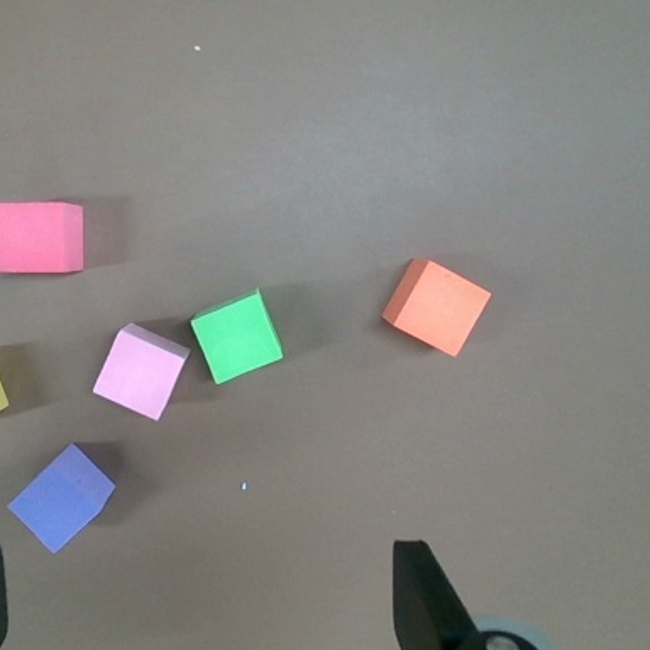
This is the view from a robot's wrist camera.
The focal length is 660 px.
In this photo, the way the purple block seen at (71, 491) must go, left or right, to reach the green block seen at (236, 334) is right.
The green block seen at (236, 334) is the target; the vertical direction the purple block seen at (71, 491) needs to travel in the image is up.
